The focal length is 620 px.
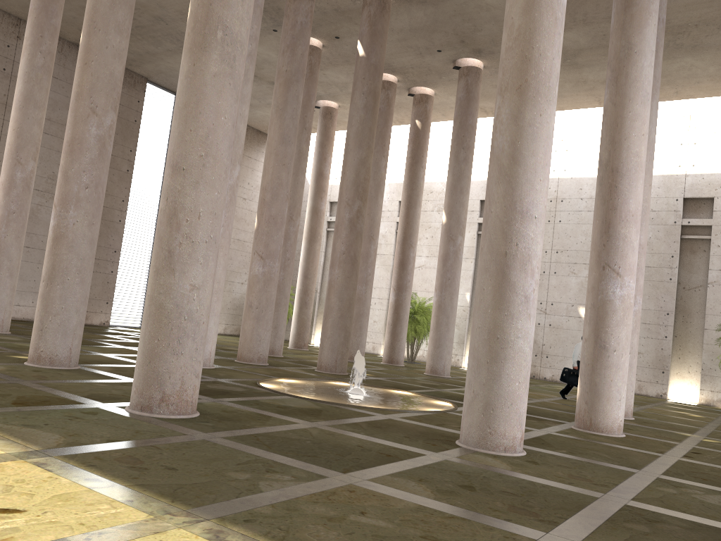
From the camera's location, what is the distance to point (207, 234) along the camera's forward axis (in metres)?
7.66

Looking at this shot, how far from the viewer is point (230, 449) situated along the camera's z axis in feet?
20.0

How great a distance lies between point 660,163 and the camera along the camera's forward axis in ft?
77.1

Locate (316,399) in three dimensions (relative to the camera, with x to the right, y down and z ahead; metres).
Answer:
(-0.76, 2.21, 10.73)

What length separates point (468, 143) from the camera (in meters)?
20.6

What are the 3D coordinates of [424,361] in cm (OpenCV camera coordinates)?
(284, 404, 2785)

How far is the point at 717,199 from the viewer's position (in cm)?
2229

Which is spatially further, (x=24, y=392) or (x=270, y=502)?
(x=24, y=392)

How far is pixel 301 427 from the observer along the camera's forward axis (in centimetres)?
777

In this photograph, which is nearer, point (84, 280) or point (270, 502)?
point (270, 502)

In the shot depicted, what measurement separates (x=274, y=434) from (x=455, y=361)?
67.7 feet

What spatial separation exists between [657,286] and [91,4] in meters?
20.4

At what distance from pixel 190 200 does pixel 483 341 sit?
4.02 m

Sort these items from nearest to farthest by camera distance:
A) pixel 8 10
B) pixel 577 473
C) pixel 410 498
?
pixel 410 498 → pixel 577 473 → pixel 8 10

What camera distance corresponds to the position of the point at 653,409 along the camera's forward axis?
1721 centimetres

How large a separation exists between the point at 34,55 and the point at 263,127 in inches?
603

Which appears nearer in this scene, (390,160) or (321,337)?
(321,337)

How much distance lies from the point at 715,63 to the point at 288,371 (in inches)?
620

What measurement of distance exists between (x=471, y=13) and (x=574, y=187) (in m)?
9.98

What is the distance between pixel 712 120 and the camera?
2271cm

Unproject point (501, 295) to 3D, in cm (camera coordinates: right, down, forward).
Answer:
(176, 31, 780)

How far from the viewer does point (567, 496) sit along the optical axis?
589 centimetres

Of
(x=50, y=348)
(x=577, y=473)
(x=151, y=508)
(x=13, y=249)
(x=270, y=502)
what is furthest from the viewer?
(x=13, y=249)
